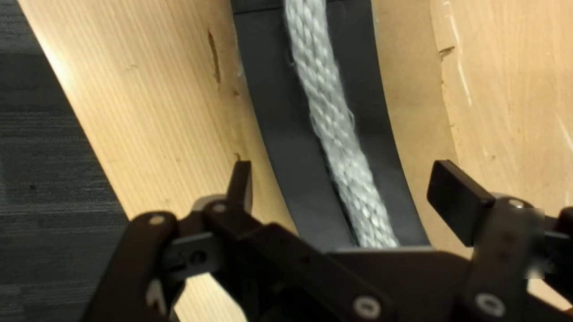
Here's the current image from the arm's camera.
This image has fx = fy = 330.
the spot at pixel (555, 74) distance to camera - 26 cm
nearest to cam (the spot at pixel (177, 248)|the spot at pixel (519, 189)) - the spot at pixel (177, 248)
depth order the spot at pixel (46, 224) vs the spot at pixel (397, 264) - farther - the spot at pixel (46, 224)
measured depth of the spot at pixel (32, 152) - 121 cm
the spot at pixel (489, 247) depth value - 9 cm
